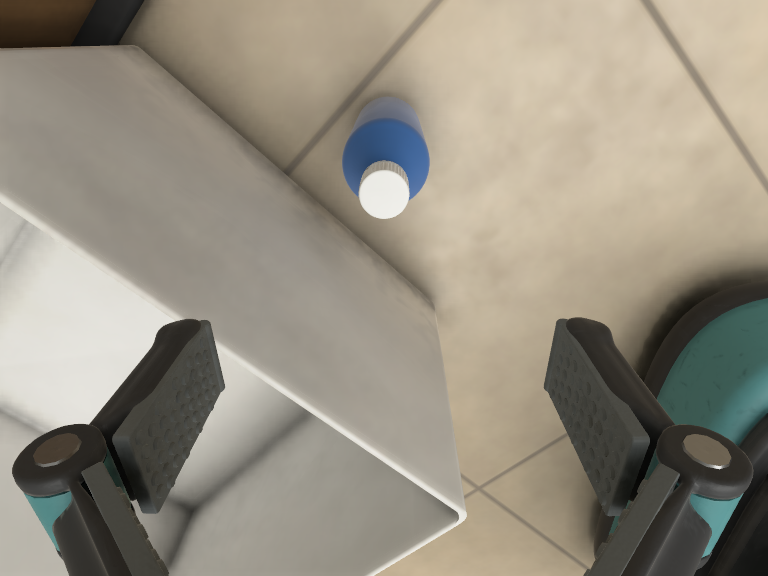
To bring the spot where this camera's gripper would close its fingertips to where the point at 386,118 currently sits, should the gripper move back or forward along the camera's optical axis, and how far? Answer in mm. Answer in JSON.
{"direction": "forward", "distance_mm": 164}

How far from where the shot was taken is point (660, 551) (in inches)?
2.87

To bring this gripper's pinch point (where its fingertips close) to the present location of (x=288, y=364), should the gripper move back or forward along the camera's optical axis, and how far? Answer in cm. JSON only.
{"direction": "forward", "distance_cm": 12.0}

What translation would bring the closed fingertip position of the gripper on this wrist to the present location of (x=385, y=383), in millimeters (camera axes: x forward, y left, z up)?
(183, -1, -47)

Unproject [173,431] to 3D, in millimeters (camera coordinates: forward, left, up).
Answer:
(110, 50, -34)

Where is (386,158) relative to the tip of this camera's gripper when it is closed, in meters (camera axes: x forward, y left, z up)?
(0.141, -0.002, 0.096)

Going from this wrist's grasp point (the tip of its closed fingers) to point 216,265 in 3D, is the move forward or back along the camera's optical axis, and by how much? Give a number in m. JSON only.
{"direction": "forward", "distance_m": 0.133}

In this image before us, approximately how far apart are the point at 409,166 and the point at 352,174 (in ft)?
0.13

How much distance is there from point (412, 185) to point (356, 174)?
1.44 inches

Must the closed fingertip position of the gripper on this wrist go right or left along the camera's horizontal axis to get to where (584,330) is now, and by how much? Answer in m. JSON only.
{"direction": "right", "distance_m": 0.052}

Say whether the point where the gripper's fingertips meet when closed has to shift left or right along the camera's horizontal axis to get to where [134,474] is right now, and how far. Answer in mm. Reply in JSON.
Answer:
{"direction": "left", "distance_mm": 52}

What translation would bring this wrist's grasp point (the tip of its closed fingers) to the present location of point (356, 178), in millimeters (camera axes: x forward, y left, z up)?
(159, 17, 89)

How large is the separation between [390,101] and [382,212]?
0.16m

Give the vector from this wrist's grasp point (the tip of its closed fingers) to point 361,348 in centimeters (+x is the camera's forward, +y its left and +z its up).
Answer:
(19.1, 1.6, -2.4)

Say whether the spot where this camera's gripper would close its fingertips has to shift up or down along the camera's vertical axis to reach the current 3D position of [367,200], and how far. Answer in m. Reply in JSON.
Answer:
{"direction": "up", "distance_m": 0.067}

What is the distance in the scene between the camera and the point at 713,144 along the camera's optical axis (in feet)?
1.40

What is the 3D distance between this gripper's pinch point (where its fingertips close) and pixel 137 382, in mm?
63

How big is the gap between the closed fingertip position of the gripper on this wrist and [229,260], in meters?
0.18

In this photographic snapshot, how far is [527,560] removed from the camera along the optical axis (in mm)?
738

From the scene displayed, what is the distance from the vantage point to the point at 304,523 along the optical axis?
1.393 ft
